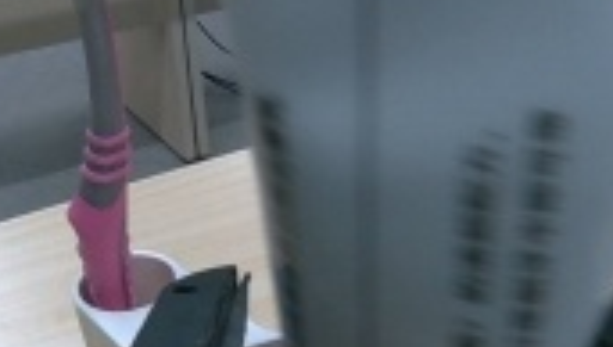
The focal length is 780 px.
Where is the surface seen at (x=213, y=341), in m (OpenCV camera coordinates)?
(-0.011, 0.019, 0.087)

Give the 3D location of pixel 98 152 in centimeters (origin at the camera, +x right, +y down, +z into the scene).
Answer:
(-3.9, -0.4, 14.8)

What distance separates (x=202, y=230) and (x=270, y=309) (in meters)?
0.068

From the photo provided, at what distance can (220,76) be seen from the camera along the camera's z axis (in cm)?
196.2

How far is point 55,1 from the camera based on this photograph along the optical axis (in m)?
1.467

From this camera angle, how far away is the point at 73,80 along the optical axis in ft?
7.104

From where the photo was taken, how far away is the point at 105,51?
0.141 m

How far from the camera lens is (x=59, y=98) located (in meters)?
2.076

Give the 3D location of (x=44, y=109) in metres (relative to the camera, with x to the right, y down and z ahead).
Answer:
(-0.662, -0.158, 2.020)

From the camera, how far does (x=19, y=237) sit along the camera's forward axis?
360 millimetres

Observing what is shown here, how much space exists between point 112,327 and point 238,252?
194 mm

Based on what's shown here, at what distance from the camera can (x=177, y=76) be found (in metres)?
1.663

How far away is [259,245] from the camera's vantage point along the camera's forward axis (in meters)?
0.350

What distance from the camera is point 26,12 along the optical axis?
4.753ft
